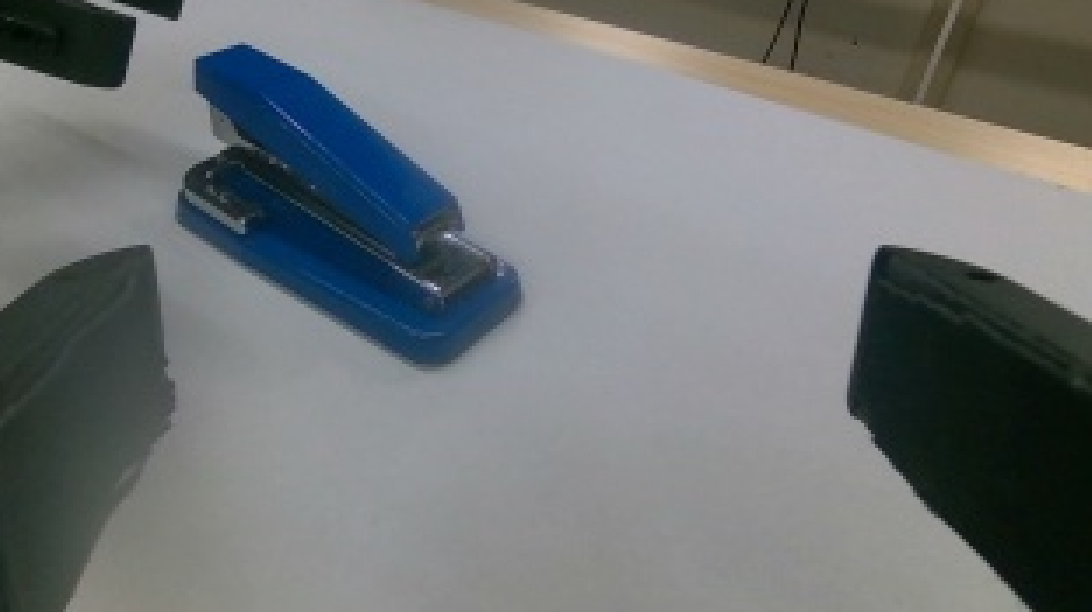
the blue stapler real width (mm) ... 57
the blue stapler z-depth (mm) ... 255
